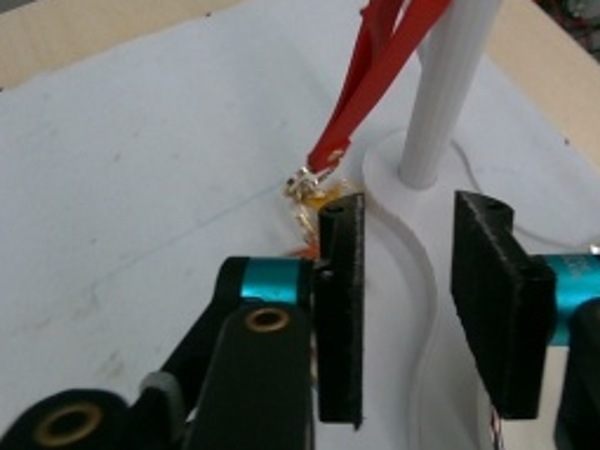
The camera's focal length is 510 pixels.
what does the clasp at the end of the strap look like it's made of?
shiny metal

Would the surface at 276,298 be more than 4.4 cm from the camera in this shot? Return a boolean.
true

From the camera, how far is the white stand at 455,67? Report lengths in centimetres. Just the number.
17.7

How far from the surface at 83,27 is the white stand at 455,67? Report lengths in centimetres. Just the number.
27.3

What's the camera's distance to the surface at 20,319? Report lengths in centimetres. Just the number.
25.2

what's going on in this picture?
an open black gripper with teal parts is reaching toward a white stand on a pale surface, with a red strap and a shiny gold-toned clasp hanging beside it.

